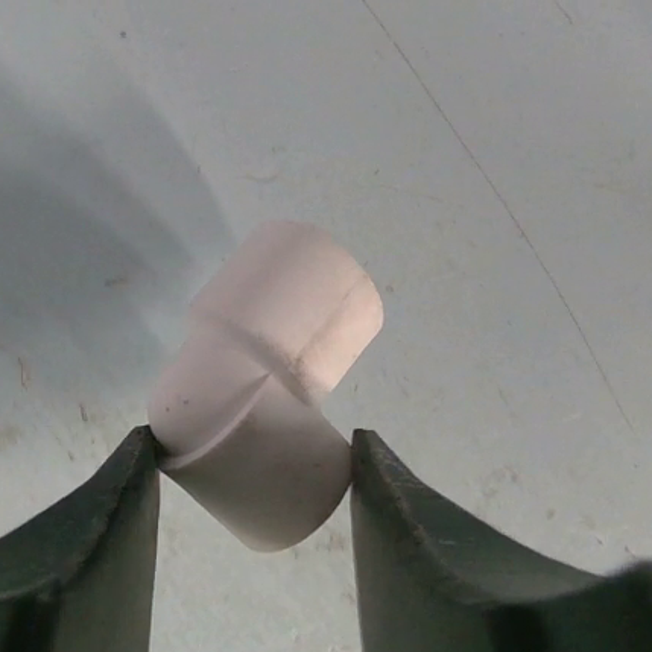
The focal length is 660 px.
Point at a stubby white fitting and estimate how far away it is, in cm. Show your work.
Pixel: (286, 310)
Opposite edges: (217, 517), (334, 244)
Apparent size = sqrt((334 - 217)**2 + (517 - 244)**2) = 297 px
Physical size ~ 6.4 cm
Depth = focal length * physical size / apparent size = 660 * 6.4 / 297 = 14.2 cm
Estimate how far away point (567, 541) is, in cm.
23.1
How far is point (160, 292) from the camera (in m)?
0.19
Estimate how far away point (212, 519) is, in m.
0.19
